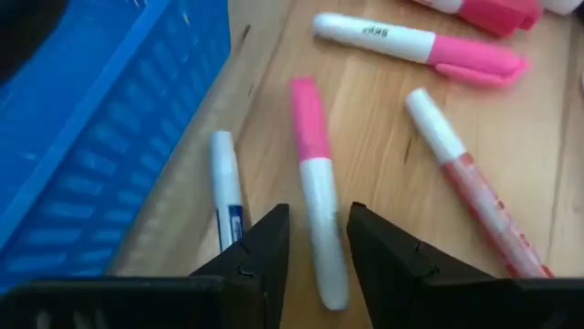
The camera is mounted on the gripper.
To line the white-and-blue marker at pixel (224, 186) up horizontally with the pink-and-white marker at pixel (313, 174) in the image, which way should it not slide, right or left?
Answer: Left.
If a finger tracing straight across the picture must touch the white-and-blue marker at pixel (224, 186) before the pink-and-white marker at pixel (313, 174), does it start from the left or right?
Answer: Left.
